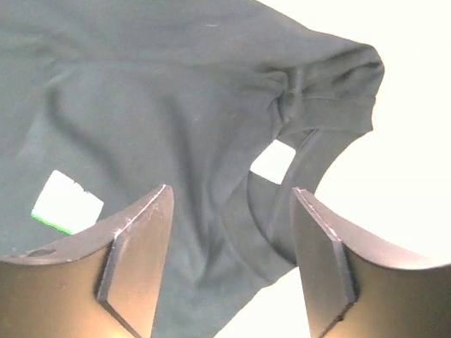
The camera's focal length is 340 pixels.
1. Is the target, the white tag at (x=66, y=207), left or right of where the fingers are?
left
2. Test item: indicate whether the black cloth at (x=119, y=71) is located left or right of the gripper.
left
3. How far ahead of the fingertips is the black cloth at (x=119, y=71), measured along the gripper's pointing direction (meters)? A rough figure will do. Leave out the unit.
0.14
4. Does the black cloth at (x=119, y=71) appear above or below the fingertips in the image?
above
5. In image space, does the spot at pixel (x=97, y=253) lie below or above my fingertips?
below
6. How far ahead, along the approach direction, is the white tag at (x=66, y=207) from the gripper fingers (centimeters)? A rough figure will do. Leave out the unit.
6
